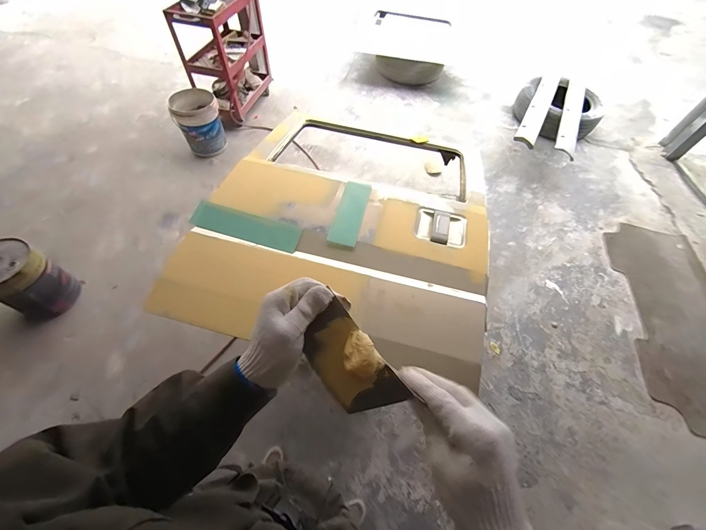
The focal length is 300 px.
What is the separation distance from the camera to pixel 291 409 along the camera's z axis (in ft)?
4.692

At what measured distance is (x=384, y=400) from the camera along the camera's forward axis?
31.2 cm

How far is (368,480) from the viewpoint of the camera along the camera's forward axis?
1188mm

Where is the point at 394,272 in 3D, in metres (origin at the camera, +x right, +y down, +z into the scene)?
(0.137, 0.025, 0.978)

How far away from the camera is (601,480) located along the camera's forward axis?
1196 millimetres

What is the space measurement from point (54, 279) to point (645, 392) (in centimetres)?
279.5

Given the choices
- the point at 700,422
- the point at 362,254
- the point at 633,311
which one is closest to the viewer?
the point at 362,254

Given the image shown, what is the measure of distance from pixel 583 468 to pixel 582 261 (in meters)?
1.097

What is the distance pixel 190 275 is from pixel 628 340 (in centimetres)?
203.1

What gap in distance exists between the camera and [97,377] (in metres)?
1.465

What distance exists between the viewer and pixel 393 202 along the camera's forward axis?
111.6 centimetres

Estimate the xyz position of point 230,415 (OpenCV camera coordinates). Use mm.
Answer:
(-139, 170, 337)

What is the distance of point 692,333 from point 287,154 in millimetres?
2632

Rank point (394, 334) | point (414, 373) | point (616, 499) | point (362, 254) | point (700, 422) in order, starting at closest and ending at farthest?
1. point (414, 373)
2. point (394, 334)
3. point (362, 254)
4. point (616, 499)
5. point (700, 422)

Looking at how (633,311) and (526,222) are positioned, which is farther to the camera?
(526,222)

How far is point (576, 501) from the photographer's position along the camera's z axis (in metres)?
1.153

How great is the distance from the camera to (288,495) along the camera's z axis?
0.445 metres

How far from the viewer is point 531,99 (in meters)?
2.228

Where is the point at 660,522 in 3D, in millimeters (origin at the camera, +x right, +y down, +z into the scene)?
(1127, 942, 1094)

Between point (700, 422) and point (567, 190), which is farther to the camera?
point (567, 190)

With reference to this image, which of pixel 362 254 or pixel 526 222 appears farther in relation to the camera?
pixel 526 222

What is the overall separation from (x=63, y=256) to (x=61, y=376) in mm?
676

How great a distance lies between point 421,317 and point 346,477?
0.797 metres
